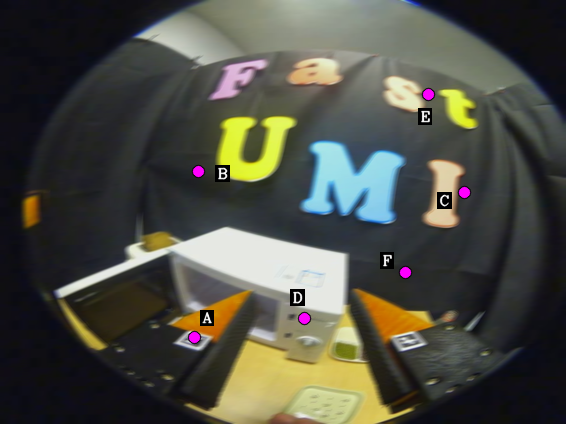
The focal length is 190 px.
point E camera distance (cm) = 48.4
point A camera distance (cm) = 6.6
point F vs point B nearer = point F
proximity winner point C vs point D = point D
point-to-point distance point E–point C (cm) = 53.6
